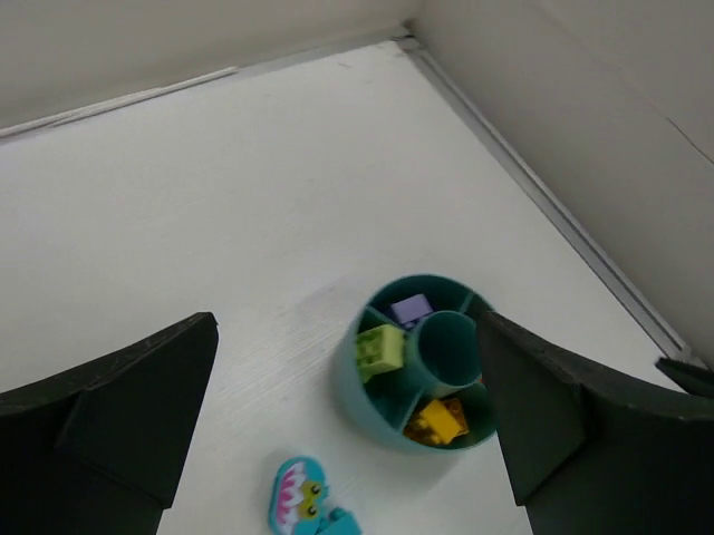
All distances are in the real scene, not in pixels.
Straight-line distance, the point at (505,178) to the point at (577,427): 578 mm.
Looking through the camera, the point at (97,128) is about 473 mm away.
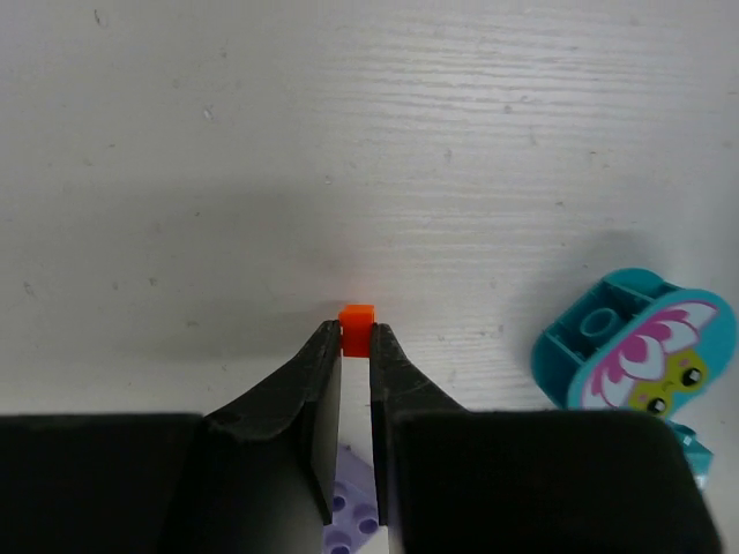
Straight-line distance, the point at (161,384) to the point at (320,151): 106 mm.
Looking through the camera, the point at (346,439) is about 182 mm away.
